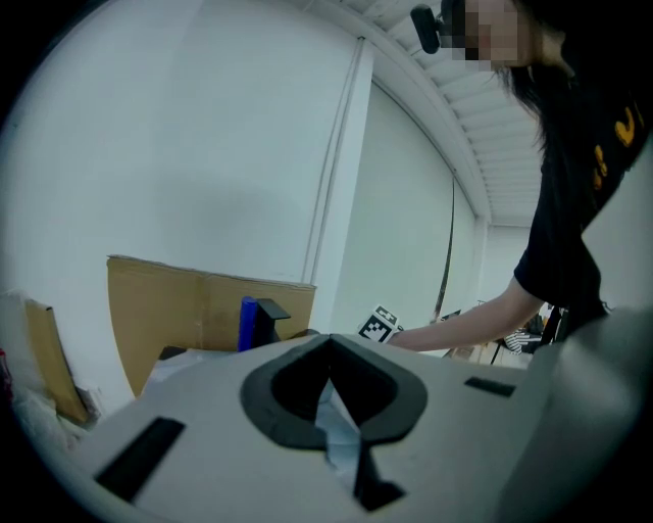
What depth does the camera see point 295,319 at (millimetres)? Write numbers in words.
Four hundred thirty-one millimetres
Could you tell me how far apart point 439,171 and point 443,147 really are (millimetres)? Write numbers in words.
Three hundred forty-three millimetres
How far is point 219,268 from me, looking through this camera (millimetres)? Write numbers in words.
Three hundred fifty-one millimetres
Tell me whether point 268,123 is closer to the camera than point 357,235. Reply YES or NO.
YES
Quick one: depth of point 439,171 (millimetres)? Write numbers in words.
One thousand three hundred nine millimetres
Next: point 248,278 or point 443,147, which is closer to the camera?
Point 248,278
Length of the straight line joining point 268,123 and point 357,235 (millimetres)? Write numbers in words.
Six hundred eighteen millimetres
